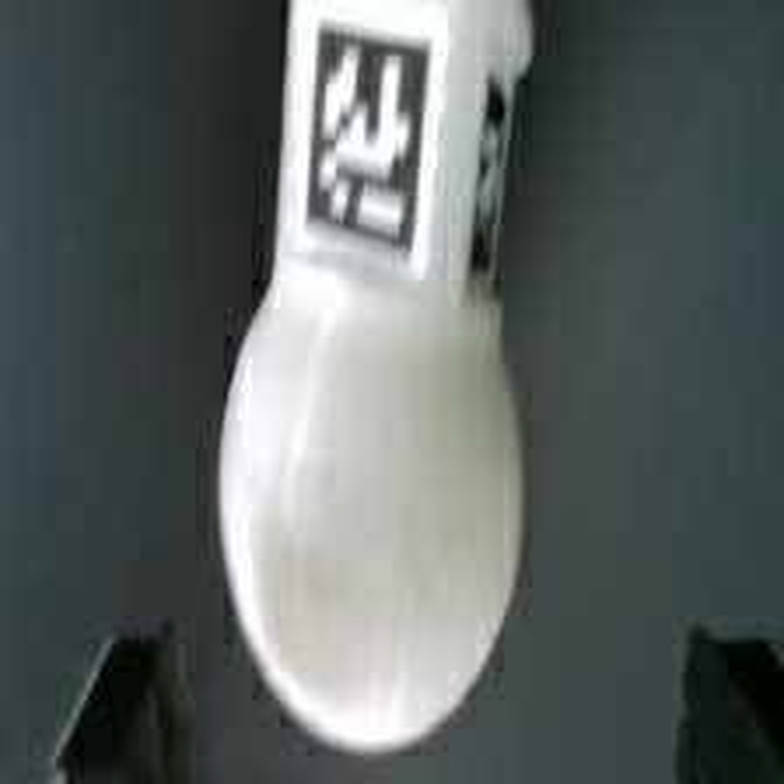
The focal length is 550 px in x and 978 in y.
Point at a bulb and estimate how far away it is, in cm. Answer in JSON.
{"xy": [372, 484], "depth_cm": 8.7}
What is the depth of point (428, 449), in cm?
9.0
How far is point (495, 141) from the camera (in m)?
0.102
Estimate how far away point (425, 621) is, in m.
0.091
